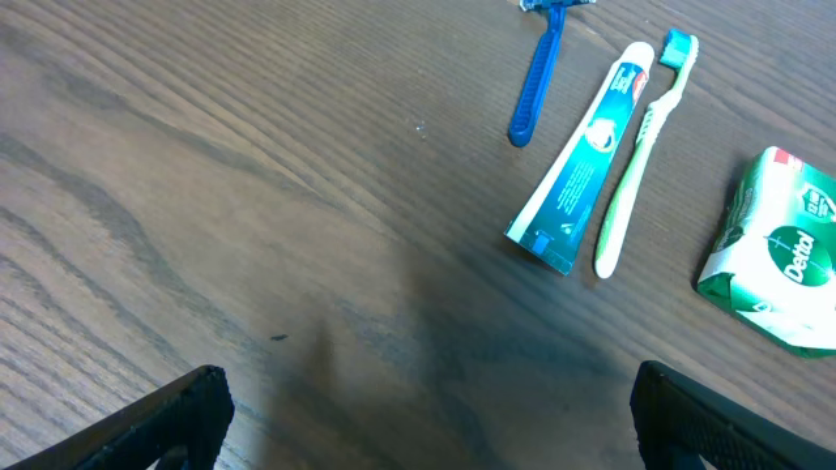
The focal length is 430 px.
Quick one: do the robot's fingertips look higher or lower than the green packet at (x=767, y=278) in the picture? Lower
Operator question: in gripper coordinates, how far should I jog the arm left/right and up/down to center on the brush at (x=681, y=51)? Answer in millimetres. 157 millimetres to the right, 61 millimetres up
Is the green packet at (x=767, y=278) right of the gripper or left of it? Right
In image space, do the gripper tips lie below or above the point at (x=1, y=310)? Below
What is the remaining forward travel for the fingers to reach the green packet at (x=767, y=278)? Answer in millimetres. Roughly 78 millimetres
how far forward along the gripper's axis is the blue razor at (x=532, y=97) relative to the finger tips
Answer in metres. Roughly 0.165 metres
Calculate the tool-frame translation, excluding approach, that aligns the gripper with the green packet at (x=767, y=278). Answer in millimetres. 144 millimetres to the right, 20 millimetres down
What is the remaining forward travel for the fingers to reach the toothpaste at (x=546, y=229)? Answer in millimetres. Roughly 100 millimetres
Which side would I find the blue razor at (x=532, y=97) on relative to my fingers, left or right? Right
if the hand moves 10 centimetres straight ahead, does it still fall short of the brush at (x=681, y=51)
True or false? True
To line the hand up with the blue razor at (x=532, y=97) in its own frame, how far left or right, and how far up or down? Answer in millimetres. 59 millimetres to the right, 39 millimetres up
